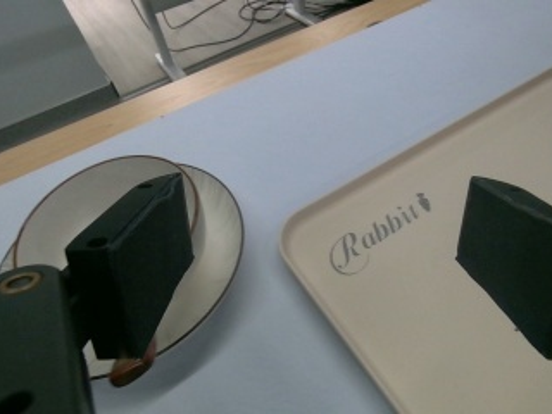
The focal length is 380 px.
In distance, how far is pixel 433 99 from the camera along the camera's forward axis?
15.30 inches

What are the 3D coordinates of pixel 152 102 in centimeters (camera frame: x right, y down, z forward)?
(-15.8, -13.5, 49.4)

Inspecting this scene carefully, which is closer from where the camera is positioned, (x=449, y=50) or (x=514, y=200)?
(x=514, y=200)

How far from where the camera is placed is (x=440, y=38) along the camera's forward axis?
0.47 metres

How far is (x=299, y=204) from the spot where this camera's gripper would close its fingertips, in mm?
217

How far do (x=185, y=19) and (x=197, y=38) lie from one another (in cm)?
27.5

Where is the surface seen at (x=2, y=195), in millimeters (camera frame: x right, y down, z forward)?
(-271, -11, 388)

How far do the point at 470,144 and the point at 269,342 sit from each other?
0.823ft

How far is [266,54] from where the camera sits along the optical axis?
53.3cm

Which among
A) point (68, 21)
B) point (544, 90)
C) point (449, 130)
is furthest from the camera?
point (68, 21)

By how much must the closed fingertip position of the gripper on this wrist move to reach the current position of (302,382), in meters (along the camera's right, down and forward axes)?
(0.005, 0.113, 0.123)

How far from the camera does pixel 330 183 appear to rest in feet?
1.09

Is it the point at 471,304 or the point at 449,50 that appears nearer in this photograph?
the point at 471,304

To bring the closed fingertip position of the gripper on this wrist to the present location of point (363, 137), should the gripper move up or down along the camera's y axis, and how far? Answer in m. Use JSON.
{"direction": "up", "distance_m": 0.065}

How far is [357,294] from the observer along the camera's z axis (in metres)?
0.26

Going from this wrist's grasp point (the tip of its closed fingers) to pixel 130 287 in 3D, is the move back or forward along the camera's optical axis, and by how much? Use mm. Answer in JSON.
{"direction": "back", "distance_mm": 29}

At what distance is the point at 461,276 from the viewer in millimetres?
255

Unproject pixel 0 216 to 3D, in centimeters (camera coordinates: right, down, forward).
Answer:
(-25.9, 0.9, 36.8)

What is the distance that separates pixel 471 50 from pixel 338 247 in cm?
32.9

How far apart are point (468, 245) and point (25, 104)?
72.78 inches

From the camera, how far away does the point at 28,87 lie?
1.53 metres

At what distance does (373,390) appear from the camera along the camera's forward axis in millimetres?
221

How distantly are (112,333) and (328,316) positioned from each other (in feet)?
0.60

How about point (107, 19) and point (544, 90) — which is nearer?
point (544, 90)

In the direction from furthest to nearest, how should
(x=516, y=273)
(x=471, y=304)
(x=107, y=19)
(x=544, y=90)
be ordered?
(x=107, y=19) > (x=544, y=90) > (x=471, y=304) > (x=516, y=273)

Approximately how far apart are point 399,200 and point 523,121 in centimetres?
16.0

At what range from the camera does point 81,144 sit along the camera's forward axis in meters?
0.46
